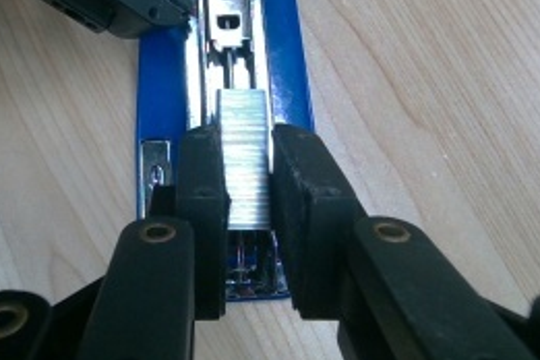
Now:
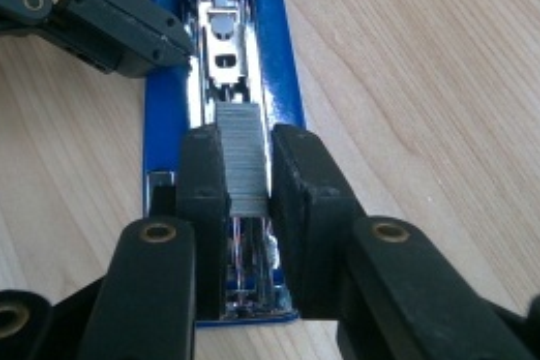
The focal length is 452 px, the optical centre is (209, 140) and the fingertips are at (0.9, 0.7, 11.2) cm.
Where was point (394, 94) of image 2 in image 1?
[402, 62]
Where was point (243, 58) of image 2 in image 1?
[247, 20]
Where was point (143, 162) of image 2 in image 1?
[136, 130]
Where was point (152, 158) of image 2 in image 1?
[146, 126]
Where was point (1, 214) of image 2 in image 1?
out of view
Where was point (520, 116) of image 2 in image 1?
[530, 89]
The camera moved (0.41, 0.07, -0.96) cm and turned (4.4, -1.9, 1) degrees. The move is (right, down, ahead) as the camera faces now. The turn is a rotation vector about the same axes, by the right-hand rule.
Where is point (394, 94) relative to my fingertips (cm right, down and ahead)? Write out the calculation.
Match in image 1: (402, 62)
Lens distortion: small
Without the rotation = (402, 62) rotated by (-4.4, 1.9, -1) degrees = (417, 93)
Parallax in x = 417 - 394 = 23 px
Pixels from centre = 417 - 209 = 208 px
Depth = (focal length × move right - pixels from centre × move ahead) / parallax = (452 × 0.41 - 208 × (-0.96)) / 23 = (185.32 - (-199.68)) / 23 = 385 / 23 = 16.7 cm
Right of the camera = (x - centre x) × depth / focal length = (394 - 209) × 16.7 / 452 = 6.8 cm
Down from the camera = (y - centre y) × depth / focal length = (94 - 140) × 16.7 / 452 = -1.7 cm
Offset = (right, down, depth) - fingertips = (6.8, -1.7, 16.7) - (0.9, 0.7, 11.2) = (5.9, -2.4, 5.5) cm
Between the fingers? no
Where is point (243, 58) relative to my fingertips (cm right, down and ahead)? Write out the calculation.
Match in image 1: (247, 20)
Lens distortion: small
Without the rotation = (247, 20) rotated by (-4.4, 1.9, -1) degrees = (260, 55)
Parallax in x = 260 - 243 = 17 px
Pixels from centre = 260 - 209 = 51 px
Depth = (focal length × move right - pixels from centre × move ahead) / parallax = (452 × 0.41 - 51 × (-0.96)) / 17 = (185.32 - (-48.96)) / 17 = 234.28 / 17 = 13.8 cm
Right of the camera = (x - centre x) × depth / focal length = (243 - 209) × 13.8 / 452 = 1.0 cm
Down from the camera = (y - centre y) × depth / focal length = (58 - 140) × 13.8 / 452 = -2.5 cm
Offset = (right, down, depth) - fingertips = (1.0, -2.5, 13.8) - (0.9, 0.7, 11.2) = (0.1, -3.2, 2.6) cm
Between the fingers? no
